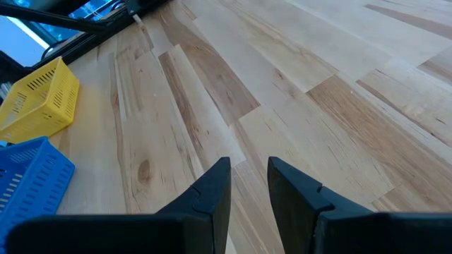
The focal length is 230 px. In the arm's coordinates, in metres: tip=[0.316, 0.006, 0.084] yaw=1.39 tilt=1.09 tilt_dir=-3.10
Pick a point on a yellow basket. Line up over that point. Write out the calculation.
Yellow basket: at (30, 122)
Going straight down, the gripper lands at: (292, 222)
Error right in the picture ≈ -0.347 m
Error up in the picture ≈ 0.164 m
Picture right, in the arm's axes = (cos(yaw), sin(yaw)) = (cos(1.39), sin(1.39)) = (0.180, 0.984)
Picture up, in the arm's axes = (-sin(yaw), cos(yaw)) = (-0.984, 0.180)
Move = error right · picture right + error up · picture up = -0.347 · (0.180, 0.984) + 0.164 · (-0.984, 0.180) = (-0.224, -0.312) m
New position = tip + move = (0.316, 0.006) + (-0.224, -0.312) = (0.092, -0.306) m
Length of the move = √((-0.224)² + (-0.312)²) = 0.384 m
Lined up before the move (within 0.02 m)? 0.384 ≥ 0.02, so no
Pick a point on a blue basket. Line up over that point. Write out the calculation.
Blue basket: at (37, 169)
Going straight down, the gripper lands at: (292, 222)
Error right in the picture ≈ -0.267 m
Error up in the picture ≈ 0.071 m
Picture right, in the arm's axes = (cos(yaw), sin(yaw)) = (cos(1.39), sin(1.39)) = (0.180, 0.984)
Picture up, in the arm's axes = (-sin(yaw), cos(yaw)) = (-0.984, 0.180)
Move = error right · picture right + error up · picture up = -0.267 · (0.180, 0.984) + 0.071 · (-0.984, 0.180) = (-0.118, -0.250) m
New position = tip + move = (0.316, 0.006) + (-0.118, -0.250) = (0.198, -0.244) m
Length of the move = √((-0.118)² + (-0.250)²) = 0.276 m
Lined up before the move (within 0.02 m)? 0.276 ≥ 0.02, so no
